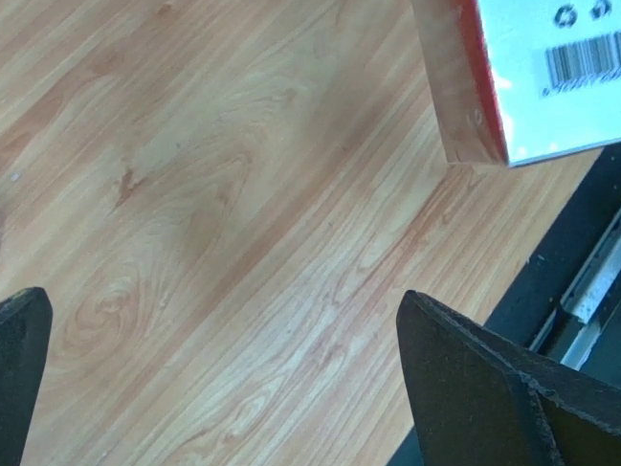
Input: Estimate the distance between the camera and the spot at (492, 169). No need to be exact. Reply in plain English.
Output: The camera is 396 mm from the spot at (492, 169).
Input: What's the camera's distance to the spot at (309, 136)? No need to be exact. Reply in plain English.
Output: Looks like 367 mm.
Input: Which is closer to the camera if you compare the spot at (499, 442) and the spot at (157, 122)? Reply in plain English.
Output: Going with the spot at (499, 442).
